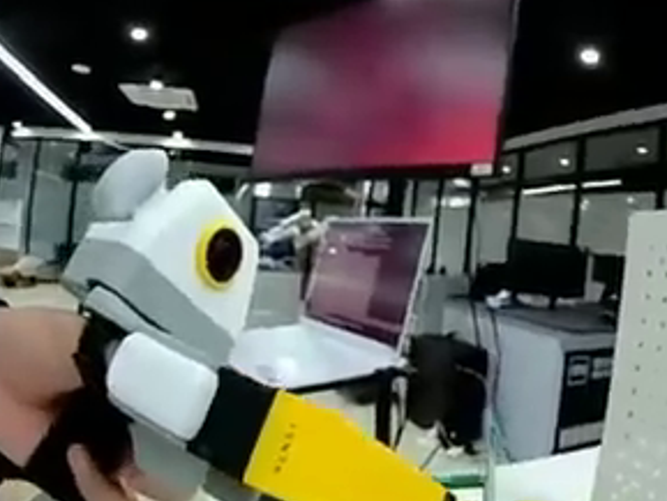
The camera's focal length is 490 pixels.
Q1. what is distance of the spot at pixel (578, 40) to the camera
(1) 747.5 centimetres
(2) 208.1 centimetres
(3) 318.7 centimetres
(4) 488.1 centimetres
A1. (3)

Q2. What's the depth of the laptop located at (358, 285) in this frame?
(1) 91.9 centimetres
(2) 27.4 centimetres
(3) 50.2 centimetres
A2. (1)

Q3. The spot at pixel (603, 398) is how far from the camera?
(1) 721.6 centimetres
(2) 480.4 centimetres
(3) 319.8 centimetres
(4) 212.9 centimetres
A3. (4)

Q4. The spot at pixel (319, 125) and the red screen located at (395, 65): which is further from the camera?
(1) the spot at pixel (319, 125)
(2) the red screen located at (395, 65)
A4. (1)

Q5. Who's farther from the camera here, the spot at pixel (241, 165) or the spot at pixel (148, 488)?
(1) the spot at pixel (241, 165)
(2) the spot at pixel (148, 488)
A5. (1)

Q6. How much distance lies between the laptop located at (358, 285) and the red screen located at (395, 65), point to point?
(1) 40.2 centimetres
(2) 19.1 centimetres
(3) 9.1 centimetres
A6. (1)

Q7. What's the distance from my viewpoint to the spot at pixel (370, 264)?
(1) 42.7 centimetres
(2) 90.8 centimetres
(3) 20.1 centimetres
(4) 193.1 centimetres
A7. (2)

Q8. Measure the spot at pixel (319, 125) to the spot at pixel (347, 86), straight line.
(1) 39.6 centimetres
(2) 4.3 centimetres
(3) 18.9 centimetres
(4) 9.0 centimetres
A8. (4)

